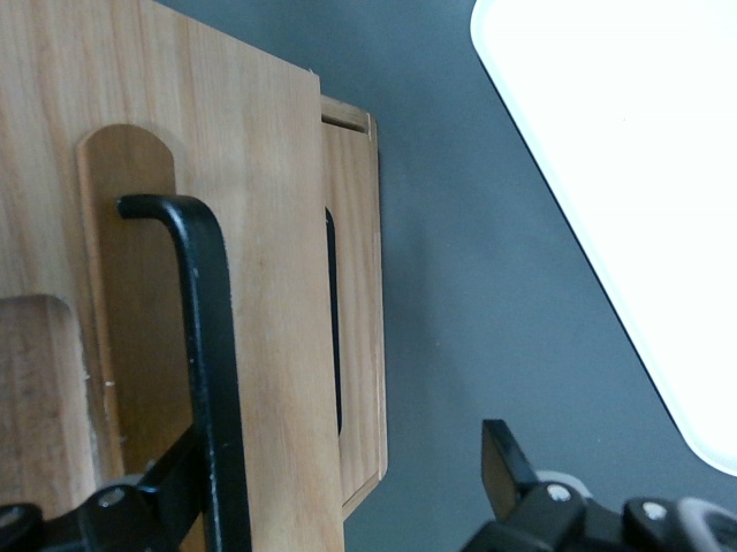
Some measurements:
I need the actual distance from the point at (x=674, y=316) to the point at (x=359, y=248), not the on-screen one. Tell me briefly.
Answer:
Around 23.4 cm.
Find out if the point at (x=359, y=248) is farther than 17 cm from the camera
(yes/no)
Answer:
Yes.
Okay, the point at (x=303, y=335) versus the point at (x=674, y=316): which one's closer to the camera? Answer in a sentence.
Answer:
Pretty sure it's the point at (x=303, y=335).
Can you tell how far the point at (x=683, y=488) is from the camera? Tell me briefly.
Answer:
Somewhere near 31.5 cm.
